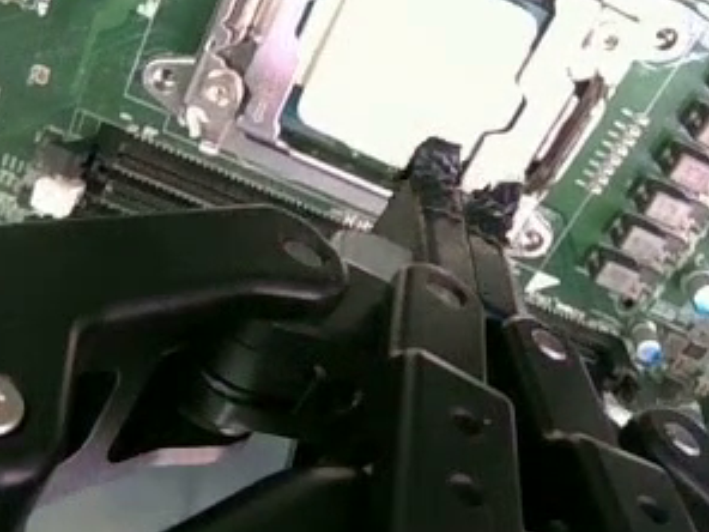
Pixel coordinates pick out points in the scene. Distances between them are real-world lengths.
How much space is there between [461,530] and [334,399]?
0.125ft

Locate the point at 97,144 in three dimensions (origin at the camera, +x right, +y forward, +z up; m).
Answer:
(-0.057, 0.211, 0.027)

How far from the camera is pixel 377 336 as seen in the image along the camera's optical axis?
0.375 feet

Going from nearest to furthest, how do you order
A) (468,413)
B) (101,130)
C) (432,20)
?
(468,413) < (432,20) < (101,130)

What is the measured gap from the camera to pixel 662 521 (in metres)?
0.091

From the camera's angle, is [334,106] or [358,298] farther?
[334,106]

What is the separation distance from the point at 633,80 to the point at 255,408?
138mm

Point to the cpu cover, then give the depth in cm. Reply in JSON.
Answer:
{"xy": [245, 5], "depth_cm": 19.7}

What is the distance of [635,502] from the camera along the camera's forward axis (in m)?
0.091

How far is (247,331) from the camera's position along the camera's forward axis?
0.105 m

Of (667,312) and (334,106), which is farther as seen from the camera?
(667,312)

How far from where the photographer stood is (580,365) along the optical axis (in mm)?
124

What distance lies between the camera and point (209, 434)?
108 millimetres

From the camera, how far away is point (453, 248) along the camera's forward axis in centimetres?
14.0

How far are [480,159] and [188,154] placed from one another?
0.067 metres

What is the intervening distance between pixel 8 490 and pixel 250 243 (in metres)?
0.046

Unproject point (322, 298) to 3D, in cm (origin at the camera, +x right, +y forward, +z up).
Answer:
(-0.4, 11.0, -0.4)

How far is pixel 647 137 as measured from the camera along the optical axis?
0.217 m
